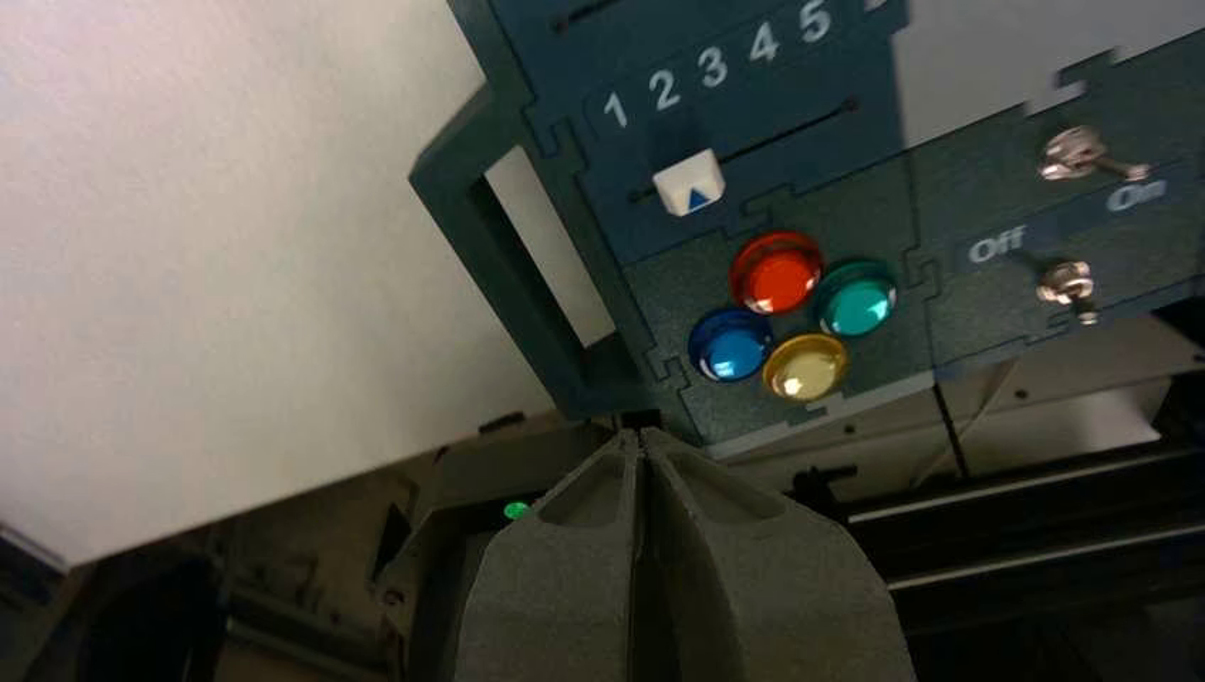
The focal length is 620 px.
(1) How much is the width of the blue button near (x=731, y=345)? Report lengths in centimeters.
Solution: About 3.2cm.
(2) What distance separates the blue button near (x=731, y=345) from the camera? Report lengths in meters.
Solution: About 0.229m.
